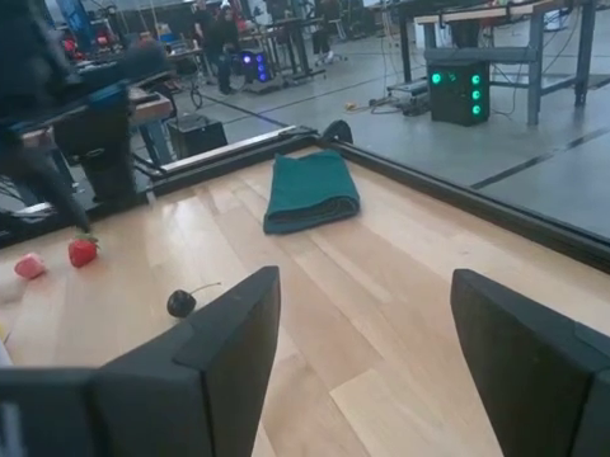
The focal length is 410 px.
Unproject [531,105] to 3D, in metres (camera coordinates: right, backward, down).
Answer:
(1.623, -2.835, -0.877)

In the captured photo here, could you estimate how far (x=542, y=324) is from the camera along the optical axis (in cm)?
7.0

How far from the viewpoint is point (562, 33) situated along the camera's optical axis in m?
3.112

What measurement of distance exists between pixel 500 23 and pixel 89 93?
3.342 meters

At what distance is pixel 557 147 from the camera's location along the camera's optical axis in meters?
2.455

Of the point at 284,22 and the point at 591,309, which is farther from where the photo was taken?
the point at 284,22

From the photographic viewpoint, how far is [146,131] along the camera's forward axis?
2057 mm

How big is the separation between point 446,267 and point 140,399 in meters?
0.361

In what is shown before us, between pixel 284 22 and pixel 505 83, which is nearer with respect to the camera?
pixel 505 83

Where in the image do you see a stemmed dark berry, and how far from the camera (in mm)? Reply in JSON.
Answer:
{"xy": [183, 302], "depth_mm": 389}

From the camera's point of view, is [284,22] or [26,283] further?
[284,22]

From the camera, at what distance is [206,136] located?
2382mm

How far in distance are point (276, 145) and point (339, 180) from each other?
0.274m

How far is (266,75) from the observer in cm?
474.8

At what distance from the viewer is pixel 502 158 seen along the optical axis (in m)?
2.488

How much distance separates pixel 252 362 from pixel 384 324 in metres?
0.258

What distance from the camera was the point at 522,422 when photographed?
0.072 m

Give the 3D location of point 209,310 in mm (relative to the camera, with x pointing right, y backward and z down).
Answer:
(-18, -81, 16)
